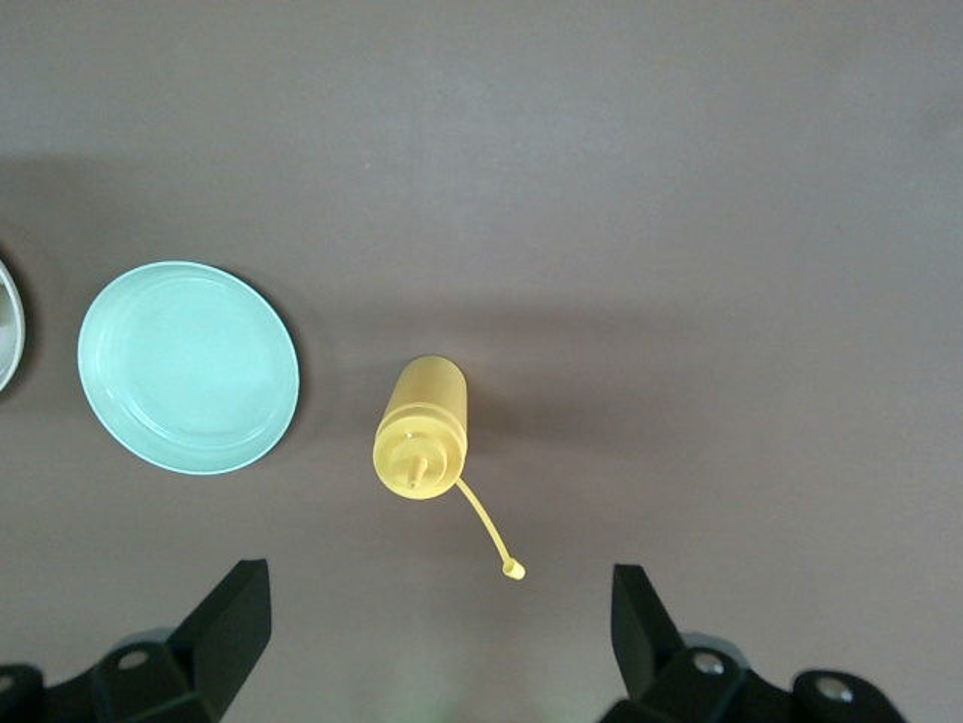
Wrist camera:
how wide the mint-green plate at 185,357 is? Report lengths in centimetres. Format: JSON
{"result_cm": 19.6}
